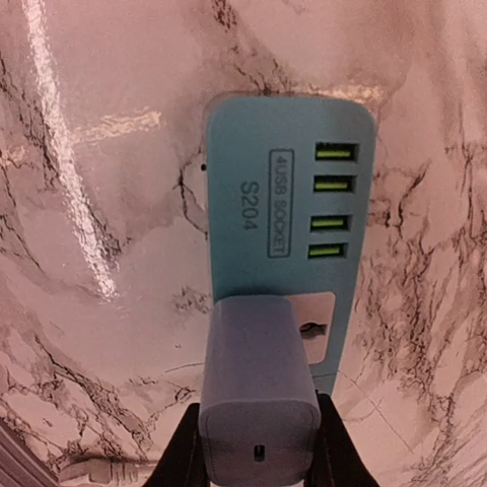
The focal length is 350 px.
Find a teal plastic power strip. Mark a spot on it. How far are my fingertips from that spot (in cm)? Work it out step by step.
Where the fingertips would meet: at (248, 418), depth ≈ 9.4 cm
Teal plastic power strip: at (289, 159), depth ≈ 9.4 cm
Ahead = object depth - fingertip depth = 9.4 - 9.4 = 0.0 cm
Right of the fingertips ≈ 1.1 cm
Down from the fingertips ≈ -7.4 cm
Straight-line distance = sqrt(ahead^2 + right^2 + down^2) = sqrt(0.0^2 + 1.1^2 + (-7.4)^2) = 7.5 cm
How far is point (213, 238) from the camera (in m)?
0.101
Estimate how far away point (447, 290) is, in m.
0.164
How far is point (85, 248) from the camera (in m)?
0.128
